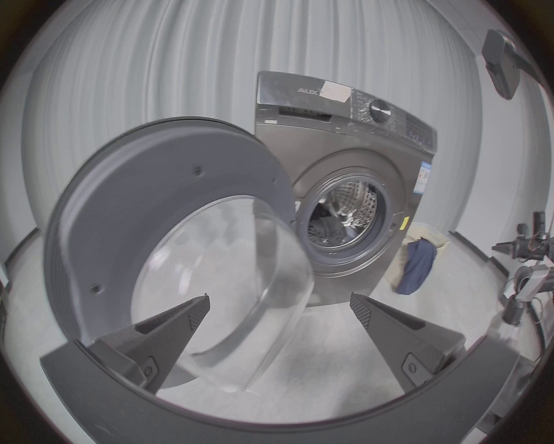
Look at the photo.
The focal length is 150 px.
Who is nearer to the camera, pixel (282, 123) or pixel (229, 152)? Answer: Pixel (229, 152)
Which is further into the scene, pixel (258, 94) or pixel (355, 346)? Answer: Pixel (355, 346)
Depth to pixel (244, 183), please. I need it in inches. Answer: 6.9 inches
